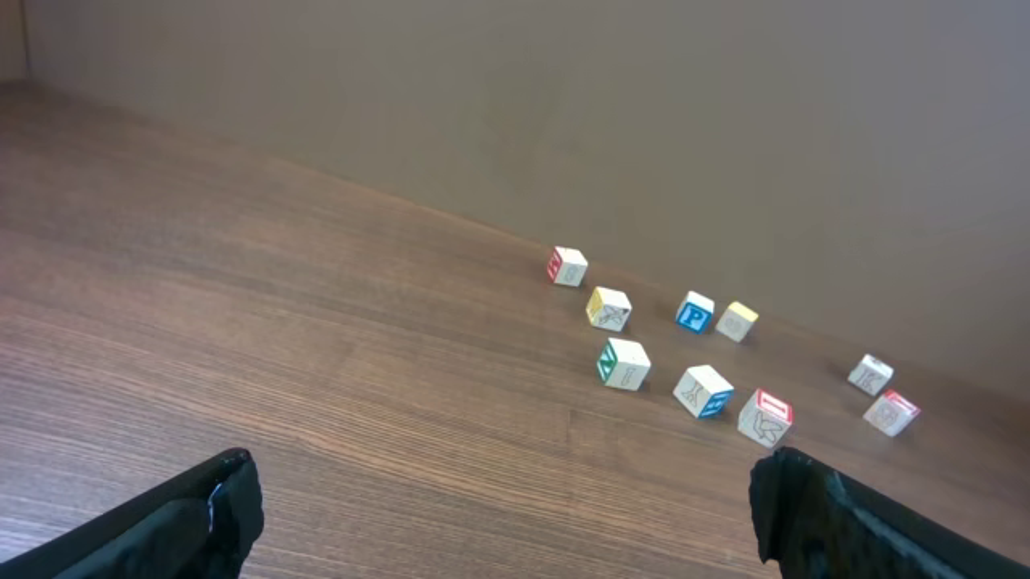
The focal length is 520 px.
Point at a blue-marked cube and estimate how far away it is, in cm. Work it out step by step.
Location: (702, 393)
Edges: (684, 374), (721, 408)
Span in the image = √((721 - 684)² + (408 - 374)²) = 50 px
Physical span ≈ 4.0 cm
Distance from the camera = focal length × physical span / span in the image = 520 × 4.0 / 50 = 41.6 cm
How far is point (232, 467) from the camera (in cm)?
8.6
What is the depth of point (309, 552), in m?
0.242
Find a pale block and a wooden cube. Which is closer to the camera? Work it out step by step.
Pale block: pixel (892, 410), depth ≈ 50.5 cm
Wooden cube: pixel (623, 364), depth ≈ 41.8 cm
Comparison: 41.8 < 50.5
Answer: wooden cube
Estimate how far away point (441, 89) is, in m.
0.555
